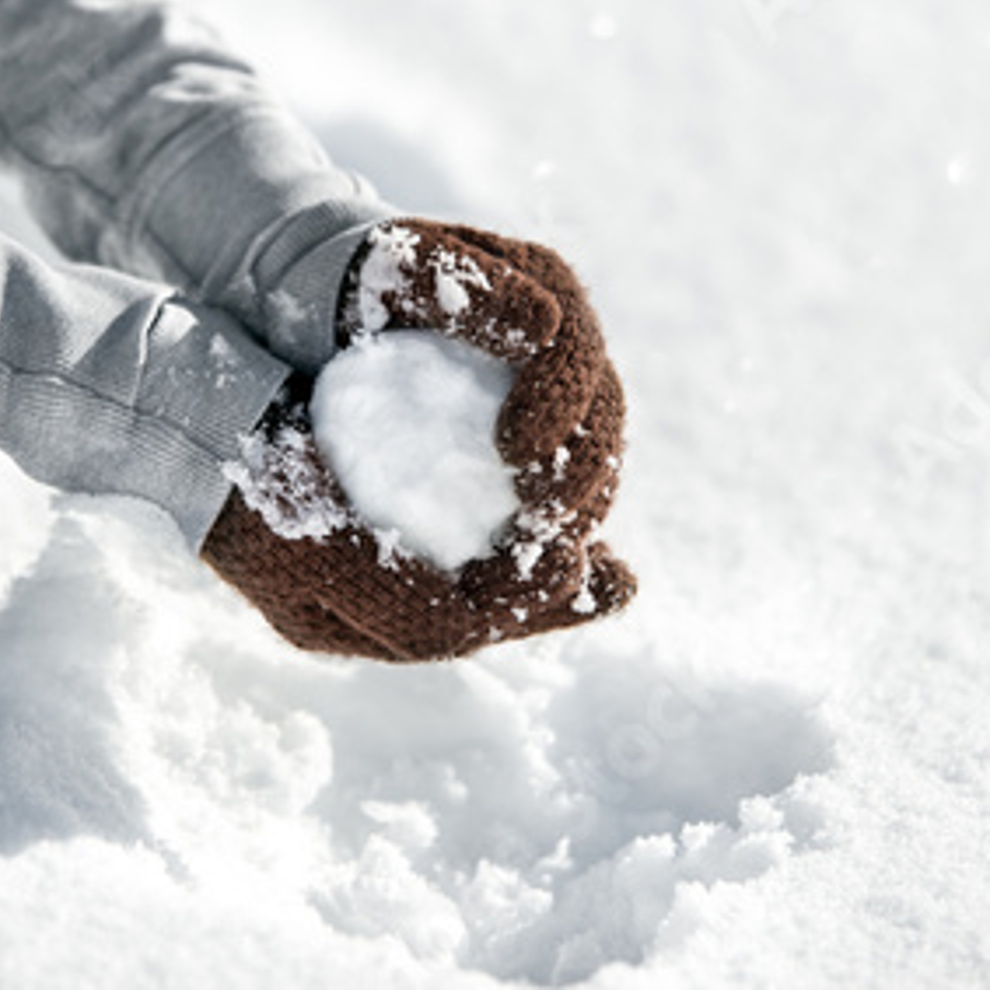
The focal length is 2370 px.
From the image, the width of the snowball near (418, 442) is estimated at 90 millimetres.
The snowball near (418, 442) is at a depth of 872 millimetres.
